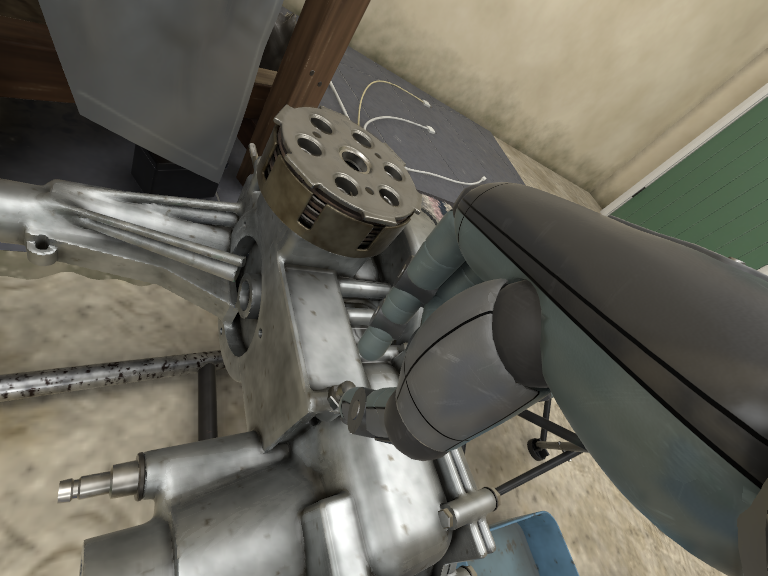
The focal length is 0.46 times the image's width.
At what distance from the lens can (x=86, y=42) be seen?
0.35 meters

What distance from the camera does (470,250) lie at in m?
0.12

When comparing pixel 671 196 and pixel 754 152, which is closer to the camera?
pixel 754 152

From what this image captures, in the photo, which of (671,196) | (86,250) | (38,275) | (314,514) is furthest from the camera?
(671,196)

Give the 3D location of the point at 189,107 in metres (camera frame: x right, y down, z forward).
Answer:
(-0.244, -0.226, 0.466)

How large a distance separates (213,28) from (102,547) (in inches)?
18.61

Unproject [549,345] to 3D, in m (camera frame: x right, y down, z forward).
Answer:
(0.034, 0.012, 0.076)

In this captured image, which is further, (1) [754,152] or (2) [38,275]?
(1) [754,152]

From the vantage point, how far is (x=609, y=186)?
9.053ft

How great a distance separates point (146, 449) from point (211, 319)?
18.9cm

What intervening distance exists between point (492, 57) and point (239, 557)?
215.1 cm

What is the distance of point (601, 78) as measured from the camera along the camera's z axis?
2062 millimetres

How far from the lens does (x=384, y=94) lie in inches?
59.92

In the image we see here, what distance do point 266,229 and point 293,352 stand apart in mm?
105

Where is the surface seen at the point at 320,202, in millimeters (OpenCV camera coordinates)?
(-39, -52, 226)

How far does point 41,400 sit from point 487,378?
50.0cm

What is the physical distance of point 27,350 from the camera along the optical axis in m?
0.41

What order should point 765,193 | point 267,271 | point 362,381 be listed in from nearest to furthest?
point 362,381 → point 267,271 → point 765,193

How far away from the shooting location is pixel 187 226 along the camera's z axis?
339 millimetres

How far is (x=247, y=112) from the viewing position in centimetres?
67.4

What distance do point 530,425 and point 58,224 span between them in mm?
861

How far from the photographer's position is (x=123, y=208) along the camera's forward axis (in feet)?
1.03

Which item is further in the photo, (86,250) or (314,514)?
(86,250)
